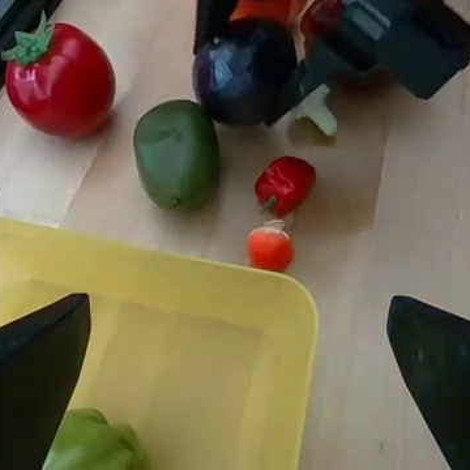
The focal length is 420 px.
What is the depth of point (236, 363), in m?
0.226
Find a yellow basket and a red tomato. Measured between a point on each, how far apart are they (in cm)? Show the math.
Yellow basket: pixel (174, 266), depth ~ 20.6 cm
Red tomato: pixel (56, 78), depth ~ 25.3 cm
Offset in the image plane ~ 13.3 cm
Depth offset = 25.3 - 20.6 = 4.7 cm
Distance = sqrt(offset in the image plane**2 + depth offset**2) = sqrt(13.3**2 + 4.7**2) = 14.1 cm
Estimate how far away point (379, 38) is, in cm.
18.2
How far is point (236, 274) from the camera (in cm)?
19.3
